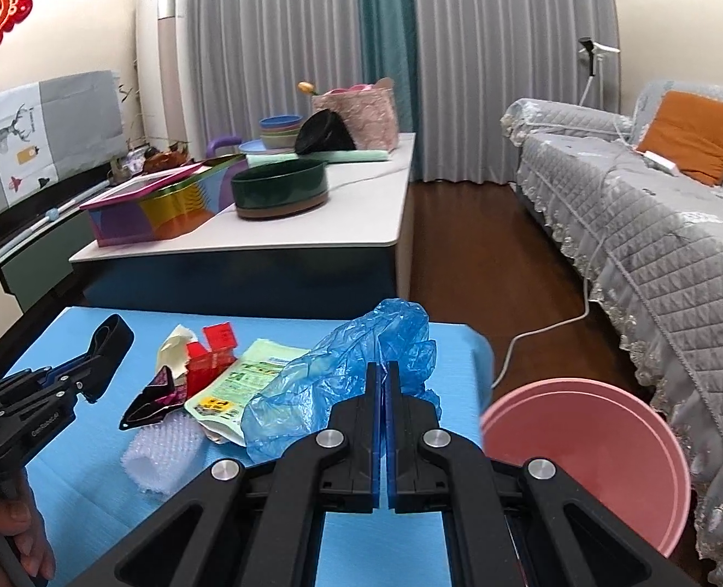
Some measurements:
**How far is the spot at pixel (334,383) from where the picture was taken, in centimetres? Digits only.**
12.9

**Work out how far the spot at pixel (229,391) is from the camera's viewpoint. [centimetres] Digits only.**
27.3

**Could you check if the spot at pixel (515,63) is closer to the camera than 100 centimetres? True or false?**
False

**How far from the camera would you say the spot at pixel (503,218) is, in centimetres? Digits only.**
149.0

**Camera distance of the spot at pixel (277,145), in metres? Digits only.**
0.806

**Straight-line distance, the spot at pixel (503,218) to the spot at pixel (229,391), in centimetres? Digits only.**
152.3

